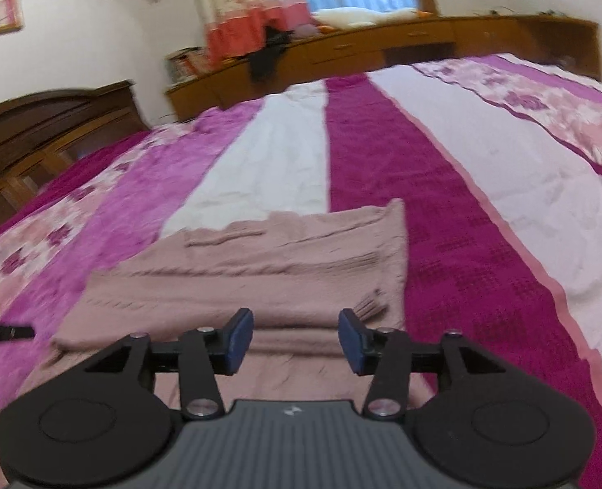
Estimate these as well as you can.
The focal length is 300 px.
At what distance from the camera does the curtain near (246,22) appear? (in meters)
Approx. 1.921 m
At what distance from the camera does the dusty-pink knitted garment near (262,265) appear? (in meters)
Approx. 0.330 m
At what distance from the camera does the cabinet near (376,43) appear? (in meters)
Approx. 1.881 m
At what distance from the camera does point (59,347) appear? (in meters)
Approx. 0.294 m
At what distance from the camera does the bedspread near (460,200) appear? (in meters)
Approx. 0.324 m
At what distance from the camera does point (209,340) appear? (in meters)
Approx. 0.093 m
